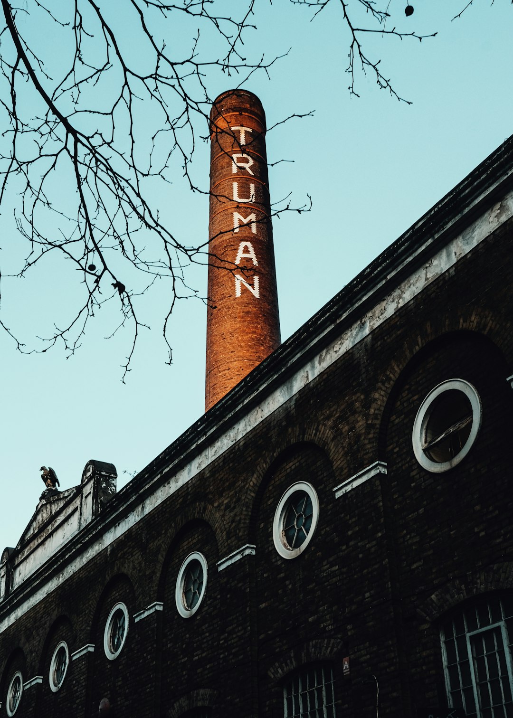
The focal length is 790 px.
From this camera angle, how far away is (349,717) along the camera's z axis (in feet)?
30.2

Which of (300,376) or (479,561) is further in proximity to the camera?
(300,376)

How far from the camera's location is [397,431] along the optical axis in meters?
9.99

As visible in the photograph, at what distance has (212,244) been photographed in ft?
77.0

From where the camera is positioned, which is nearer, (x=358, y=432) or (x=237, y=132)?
(x=358, y=432)

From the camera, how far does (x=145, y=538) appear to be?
15.2m

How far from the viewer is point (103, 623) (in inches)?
634

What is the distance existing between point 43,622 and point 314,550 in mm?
10356

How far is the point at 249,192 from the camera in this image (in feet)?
78.2

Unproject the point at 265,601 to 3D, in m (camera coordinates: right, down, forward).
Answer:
(0.13, 3.50, 11.46)

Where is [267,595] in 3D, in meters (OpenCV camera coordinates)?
(0.16, 3.41, 11.46)

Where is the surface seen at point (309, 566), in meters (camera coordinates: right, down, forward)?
(0.72, 2.81, 10.73)

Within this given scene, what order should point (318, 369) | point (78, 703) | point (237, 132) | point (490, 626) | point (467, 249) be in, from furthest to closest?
point (237, 132) > point (78, 703) > point (318, 369) > point (467, 249) > point (490, 626)

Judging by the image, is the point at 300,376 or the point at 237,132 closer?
the point at 300,376

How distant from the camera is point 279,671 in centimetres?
1063

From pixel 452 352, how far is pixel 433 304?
722 mm

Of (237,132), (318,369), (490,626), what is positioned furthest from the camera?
(237,132)

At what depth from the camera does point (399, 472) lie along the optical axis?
980 cm

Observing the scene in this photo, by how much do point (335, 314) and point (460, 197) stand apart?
2.59 m

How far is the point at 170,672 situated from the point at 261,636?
281 centimetres

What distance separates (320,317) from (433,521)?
12.3 feet

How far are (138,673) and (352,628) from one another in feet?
19.9

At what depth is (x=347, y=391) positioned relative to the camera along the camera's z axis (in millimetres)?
10930
